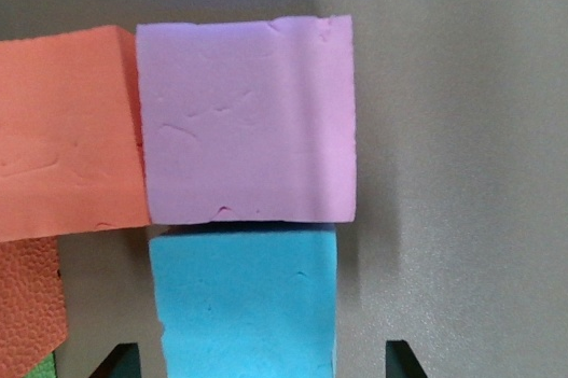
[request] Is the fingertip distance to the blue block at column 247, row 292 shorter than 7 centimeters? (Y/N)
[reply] Y
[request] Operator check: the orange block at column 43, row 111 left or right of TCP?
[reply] left
